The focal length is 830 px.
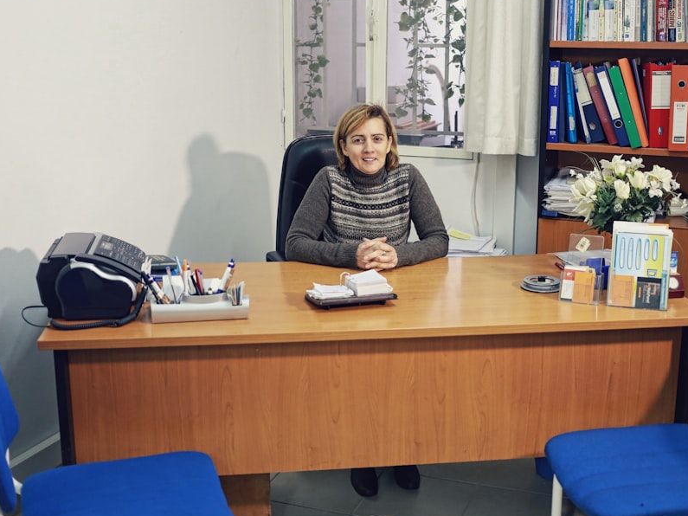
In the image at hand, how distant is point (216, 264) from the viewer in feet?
9.46

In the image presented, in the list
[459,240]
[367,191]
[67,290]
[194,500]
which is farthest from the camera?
[459,240]

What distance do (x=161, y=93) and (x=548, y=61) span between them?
5.40ft

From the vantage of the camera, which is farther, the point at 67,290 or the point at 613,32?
the point at 613,32

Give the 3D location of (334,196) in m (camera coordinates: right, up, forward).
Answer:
(-0.03, 0.22, 3.01)

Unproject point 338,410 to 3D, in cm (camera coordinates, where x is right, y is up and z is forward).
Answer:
(-1, -42, 228)

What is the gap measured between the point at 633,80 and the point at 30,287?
8.28ft

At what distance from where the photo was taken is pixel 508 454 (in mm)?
2351

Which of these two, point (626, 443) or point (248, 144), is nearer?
point (626, 443)

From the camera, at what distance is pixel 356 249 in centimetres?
277

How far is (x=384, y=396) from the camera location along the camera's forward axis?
7.49 ft

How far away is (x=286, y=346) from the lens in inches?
87.3

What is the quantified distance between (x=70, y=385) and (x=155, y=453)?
0.29m

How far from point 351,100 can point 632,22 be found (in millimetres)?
1534

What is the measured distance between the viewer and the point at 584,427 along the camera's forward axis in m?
2.35

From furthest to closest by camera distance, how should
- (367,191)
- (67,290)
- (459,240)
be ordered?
(459,240)
(367,191)
(67,290)

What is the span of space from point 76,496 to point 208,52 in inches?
95.4

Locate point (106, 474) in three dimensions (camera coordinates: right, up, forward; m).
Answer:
(-0.55, -0.51, 1.97)

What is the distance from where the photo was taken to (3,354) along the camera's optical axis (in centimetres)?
275

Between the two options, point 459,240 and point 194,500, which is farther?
point 459,240

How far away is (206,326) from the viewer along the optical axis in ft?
7.25

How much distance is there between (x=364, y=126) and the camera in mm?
2922

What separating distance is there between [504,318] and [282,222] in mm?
1366
